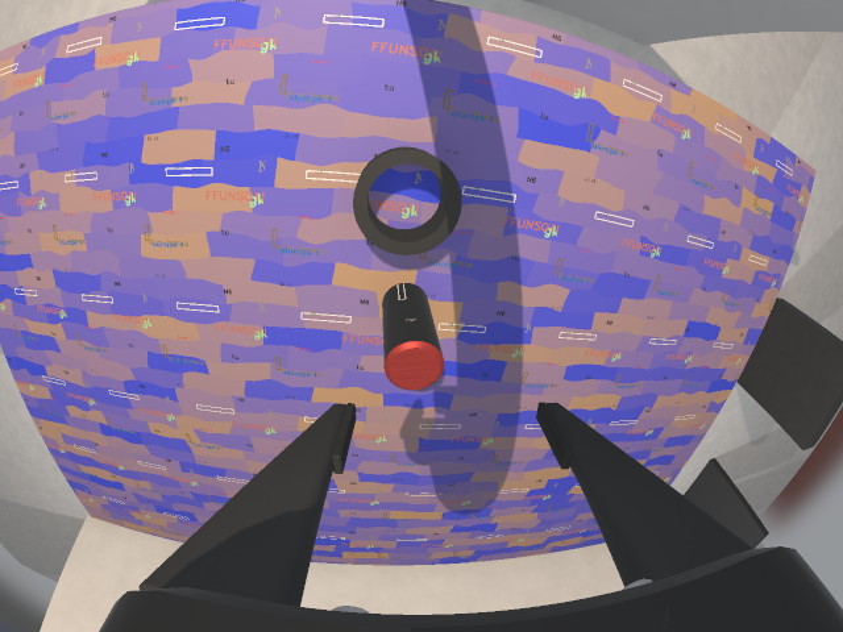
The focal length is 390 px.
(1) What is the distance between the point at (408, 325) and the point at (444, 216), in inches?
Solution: Around 4.4 in
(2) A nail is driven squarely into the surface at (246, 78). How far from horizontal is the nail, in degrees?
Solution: Around 90°
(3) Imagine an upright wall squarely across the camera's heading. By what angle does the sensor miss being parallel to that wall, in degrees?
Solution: Around 61°
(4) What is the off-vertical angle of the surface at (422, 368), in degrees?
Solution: Around 90°
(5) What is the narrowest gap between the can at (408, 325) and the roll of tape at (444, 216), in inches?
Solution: Around 1.9 in
